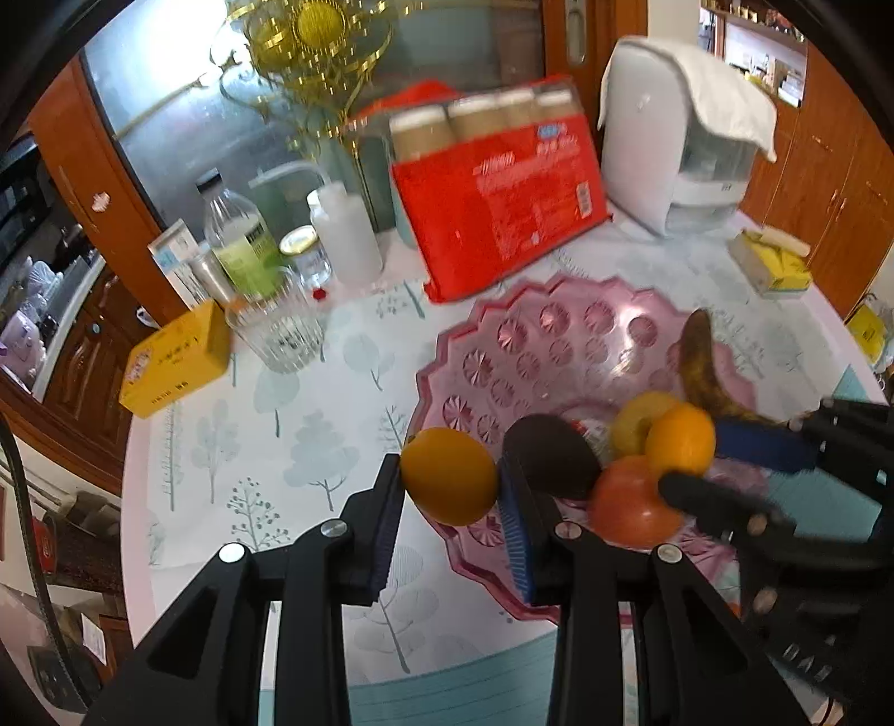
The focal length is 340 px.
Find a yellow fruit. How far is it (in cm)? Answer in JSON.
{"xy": [448, 472], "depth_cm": 10.4}
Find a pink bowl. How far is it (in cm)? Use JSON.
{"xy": [569, 346], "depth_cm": 29.2}
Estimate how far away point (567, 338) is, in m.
0.29
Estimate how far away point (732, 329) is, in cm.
30.7
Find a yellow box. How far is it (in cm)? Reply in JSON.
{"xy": [188, 354], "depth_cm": 32.4}
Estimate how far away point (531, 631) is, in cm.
19.5
